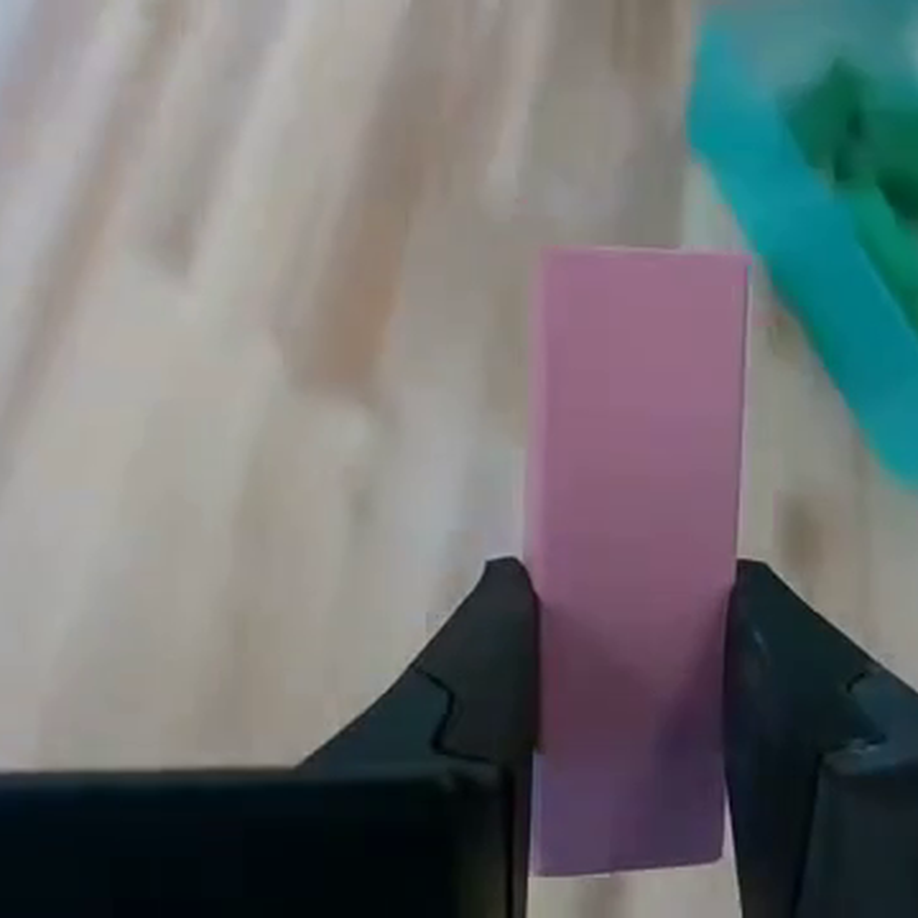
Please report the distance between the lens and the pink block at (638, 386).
9.3 centimetres
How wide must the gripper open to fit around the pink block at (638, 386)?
2.4 centimetres
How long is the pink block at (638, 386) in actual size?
7.4 centimetres
